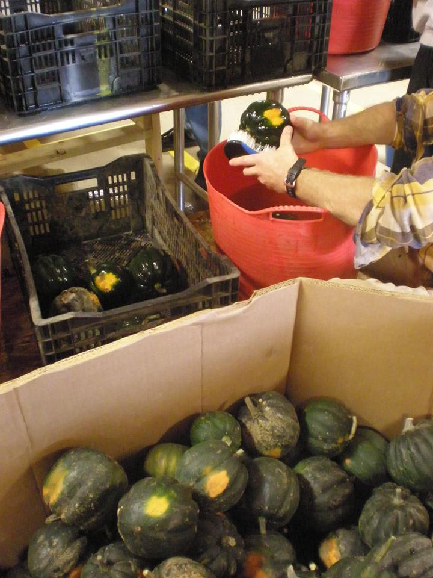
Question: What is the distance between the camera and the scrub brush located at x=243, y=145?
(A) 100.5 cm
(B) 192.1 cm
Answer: (B)

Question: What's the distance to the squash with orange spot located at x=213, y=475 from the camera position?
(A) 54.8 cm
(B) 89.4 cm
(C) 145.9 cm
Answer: (C)

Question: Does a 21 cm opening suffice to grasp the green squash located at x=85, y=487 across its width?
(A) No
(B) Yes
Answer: (B)

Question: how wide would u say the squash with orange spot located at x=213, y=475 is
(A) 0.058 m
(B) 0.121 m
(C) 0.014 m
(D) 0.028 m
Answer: (B)

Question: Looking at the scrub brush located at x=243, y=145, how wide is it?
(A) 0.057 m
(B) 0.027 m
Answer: (A)

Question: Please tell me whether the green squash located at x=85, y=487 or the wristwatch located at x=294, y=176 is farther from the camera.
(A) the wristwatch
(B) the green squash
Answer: (A)

